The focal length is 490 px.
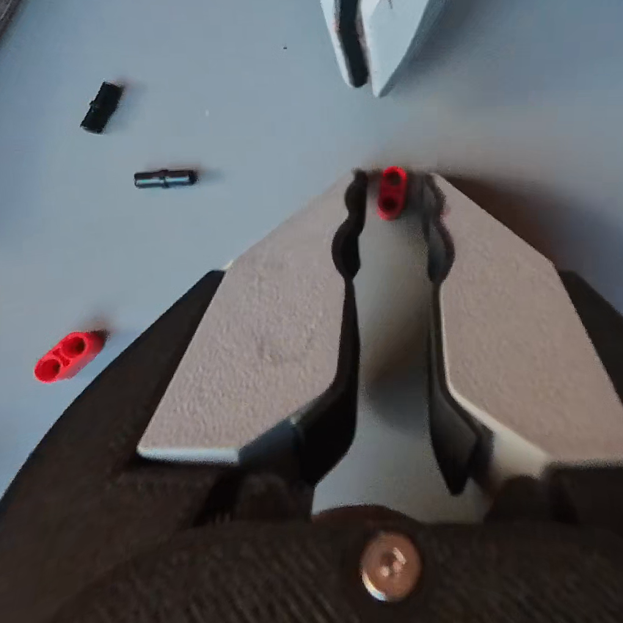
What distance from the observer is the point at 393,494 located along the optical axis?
0.147 metres

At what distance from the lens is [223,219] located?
0.153 metres

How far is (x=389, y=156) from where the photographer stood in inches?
5.86

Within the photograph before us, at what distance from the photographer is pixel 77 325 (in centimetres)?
15.6

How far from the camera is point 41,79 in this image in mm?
159

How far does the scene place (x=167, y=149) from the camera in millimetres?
155

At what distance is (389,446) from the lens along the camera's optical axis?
14.8 centimetres

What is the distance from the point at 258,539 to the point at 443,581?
2.0cm

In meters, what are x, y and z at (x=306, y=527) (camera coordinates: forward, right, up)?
(0.059, 0.000, -0.022)

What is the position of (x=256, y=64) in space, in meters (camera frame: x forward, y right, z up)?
(0.153, -0.017, 0.081)

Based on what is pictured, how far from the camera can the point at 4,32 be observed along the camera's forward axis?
16.1cm

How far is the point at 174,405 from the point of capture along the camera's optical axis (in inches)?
3.06

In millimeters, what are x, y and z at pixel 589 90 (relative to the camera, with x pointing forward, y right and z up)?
(143, 94, 75)
